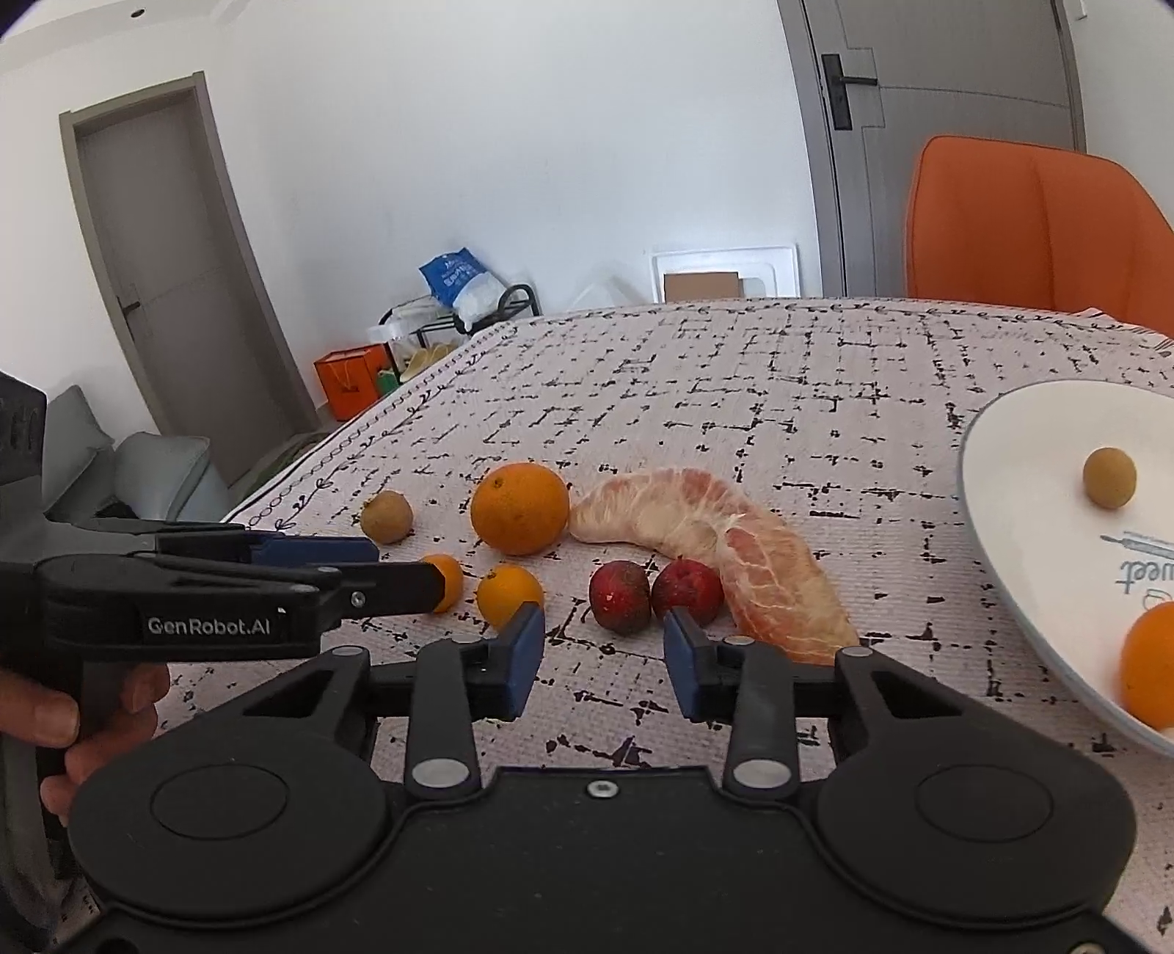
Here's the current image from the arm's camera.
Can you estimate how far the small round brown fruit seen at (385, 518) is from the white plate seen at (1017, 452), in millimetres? 290
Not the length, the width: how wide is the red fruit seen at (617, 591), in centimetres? 2
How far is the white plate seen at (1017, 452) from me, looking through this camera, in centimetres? 18
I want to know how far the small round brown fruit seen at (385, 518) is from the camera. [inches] 10
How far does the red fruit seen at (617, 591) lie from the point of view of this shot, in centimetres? 18
